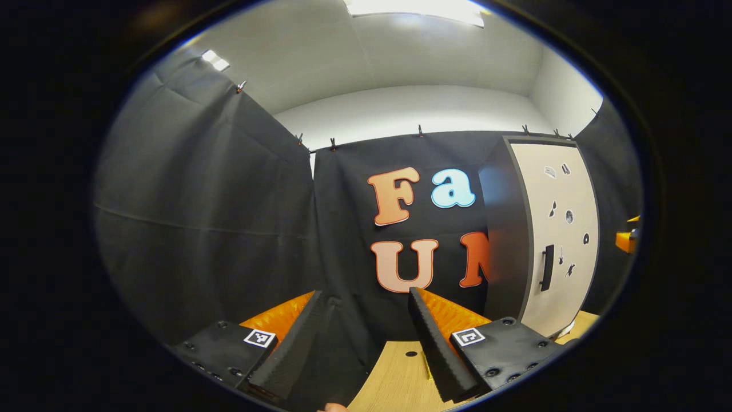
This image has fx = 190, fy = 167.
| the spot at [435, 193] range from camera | 0.90 m |
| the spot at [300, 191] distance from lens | 0.90 m |
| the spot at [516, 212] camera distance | 0.40 m |
